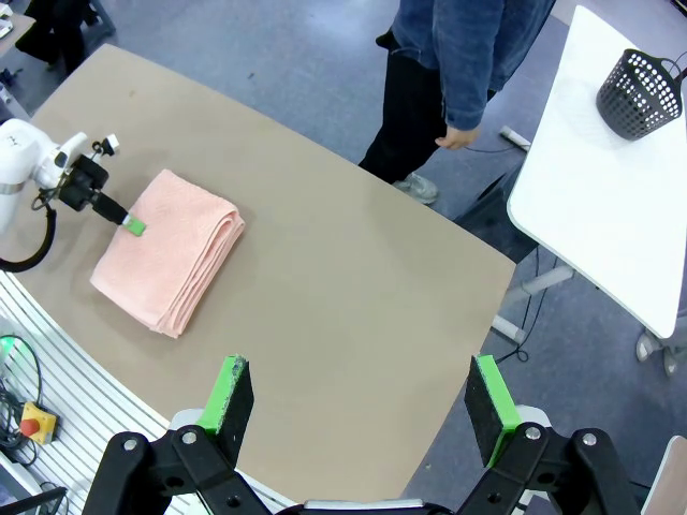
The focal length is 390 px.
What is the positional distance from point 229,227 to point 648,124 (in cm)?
110.1

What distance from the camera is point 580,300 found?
5.598 feet

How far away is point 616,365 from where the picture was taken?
64.41 inches

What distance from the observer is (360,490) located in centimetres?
59.3

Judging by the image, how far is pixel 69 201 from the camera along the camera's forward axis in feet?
1.814

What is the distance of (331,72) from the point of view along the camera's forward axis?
188.6cm

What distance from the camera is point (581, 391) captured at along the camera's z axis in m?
1.582

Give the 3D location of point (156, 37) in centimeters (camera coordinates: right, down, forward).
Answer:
(-114.6, -138.4, 189.6)

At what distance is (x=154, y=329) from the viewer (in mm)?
584

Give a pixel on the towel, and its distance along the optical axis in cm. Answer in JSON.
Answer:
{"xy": [166, 247], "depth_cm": 62.5}

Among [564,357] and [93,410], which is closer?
[93,410]

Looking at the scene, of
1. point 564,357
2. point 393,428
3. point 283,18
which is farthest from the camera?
point 283,18

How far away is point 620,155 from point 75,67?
2.709m

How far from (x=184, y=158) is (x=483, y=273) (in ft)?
2.118

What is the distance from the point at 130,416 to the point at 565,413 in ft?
5.804

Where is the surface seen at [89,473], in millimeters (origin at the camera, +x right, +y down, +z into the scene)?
(-580, 478, 658)

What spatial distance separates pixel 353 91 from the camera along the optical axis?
6.104ft

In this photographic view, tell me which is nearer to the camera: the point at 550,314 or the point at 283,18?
the point at 550,314
